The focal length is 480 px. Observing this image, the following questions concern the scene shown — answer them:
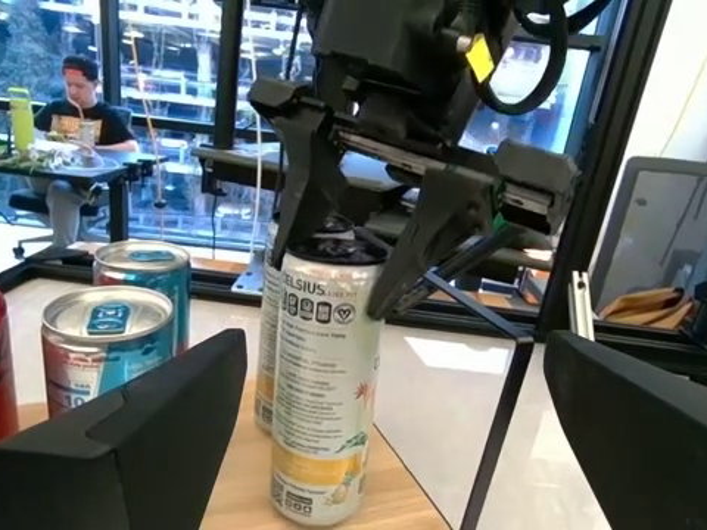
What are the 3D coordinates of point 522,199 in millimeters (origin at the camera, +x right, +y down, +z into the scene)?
(78, -30, 223)

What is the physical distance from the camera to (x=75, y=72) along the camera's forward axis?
2.484m

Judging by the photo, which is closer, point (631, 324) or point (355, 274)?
point (355, 274)

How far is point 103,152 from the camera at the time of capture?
7.281 feet

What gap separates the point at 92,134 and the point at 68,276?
6.723 ft

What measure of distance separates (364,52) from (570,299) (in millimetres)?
520

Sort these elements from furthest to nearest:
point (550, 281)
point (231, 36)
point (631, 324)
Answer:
point (231, 36)
point (631, 324)
point (550, 281)

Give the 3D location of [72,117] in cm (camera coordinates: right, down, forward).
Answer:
(-155.7, -82.1, 257.8)

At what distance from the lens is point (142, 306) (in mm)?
211

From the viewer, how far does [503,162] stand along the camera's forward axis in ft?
0.710

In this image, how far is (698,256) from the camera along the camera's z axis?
131.3cm

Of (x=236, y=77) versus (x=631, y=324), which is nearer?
(x=631, y=324)

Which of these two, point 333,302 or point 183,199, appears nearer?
point 333,302

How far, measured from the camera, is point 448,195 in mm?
226

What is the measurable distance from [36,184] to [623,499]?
3.084 m

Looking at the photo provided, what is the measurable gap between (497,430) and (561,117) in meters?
3.638

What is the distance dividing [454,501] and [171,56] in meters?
3.360

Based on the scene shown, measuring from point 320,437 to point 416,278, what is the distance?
0.096 m

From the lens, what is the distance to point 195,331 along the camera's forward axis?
0.557 metres

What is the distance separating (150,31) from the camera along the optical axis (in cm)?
301.8

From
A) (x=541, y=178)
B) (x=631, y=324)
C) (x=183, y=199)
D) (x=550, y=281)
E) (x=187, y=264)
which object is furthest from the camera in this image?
(x=183, y=199)

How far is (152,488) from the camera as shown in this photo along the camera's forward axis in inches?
2.65

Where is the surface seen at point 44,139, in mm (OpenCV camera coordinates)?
(-1561, -637, 2343)
